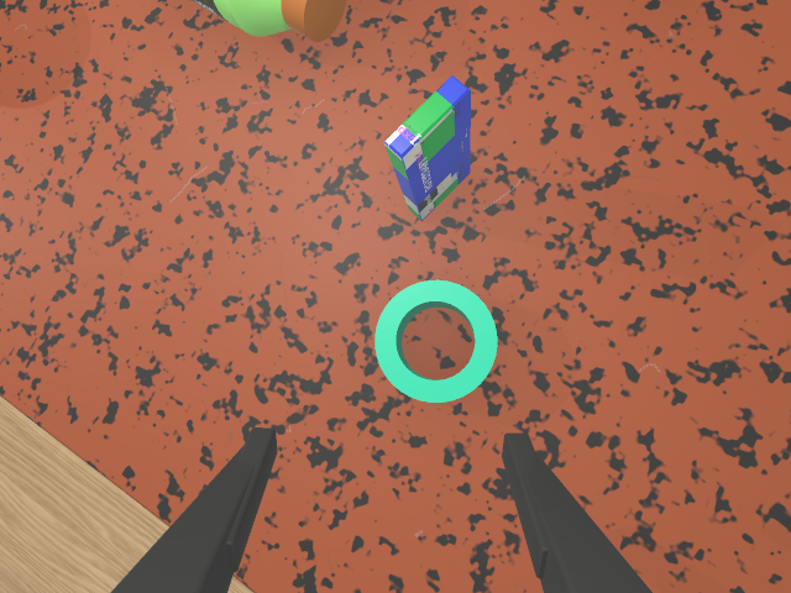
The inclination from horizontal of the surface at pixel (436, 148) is 90°.
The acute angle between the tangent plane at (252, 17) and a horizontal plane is 86°.
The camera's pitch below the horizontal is 78°.
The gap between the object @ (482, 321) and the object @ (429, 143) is 31 millimeters.
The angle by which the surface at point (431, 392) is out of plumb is 90°.
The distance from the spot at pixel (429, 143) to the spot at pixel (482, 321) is 73 millimeters.
